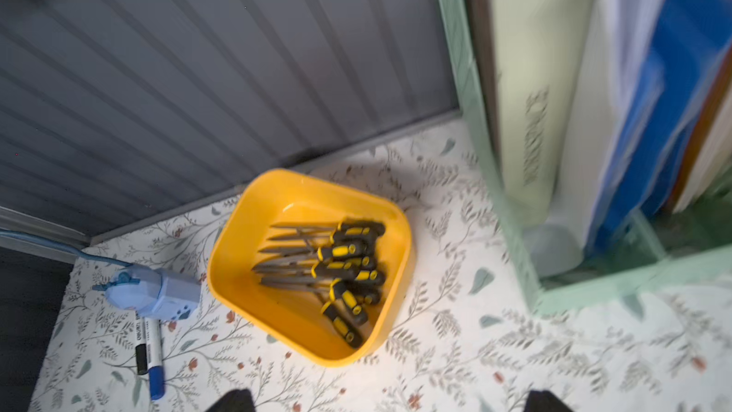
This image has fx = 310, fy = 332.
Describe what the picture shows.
A yellow bin of black-and-yellow-handled tools sits on a leaf-patterned surface, with a light blue object and two markers to its left and a green holder of books or folders to its right.
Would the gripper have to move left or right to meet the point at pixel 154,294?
left
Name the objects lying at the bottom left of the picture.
Two marker pens
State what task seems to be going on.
The gripper seems to be handling or sorting the small hand tools on the table.
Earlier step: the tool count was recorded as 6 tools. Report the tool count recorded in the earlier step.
The recorded tool count was 6 tools.
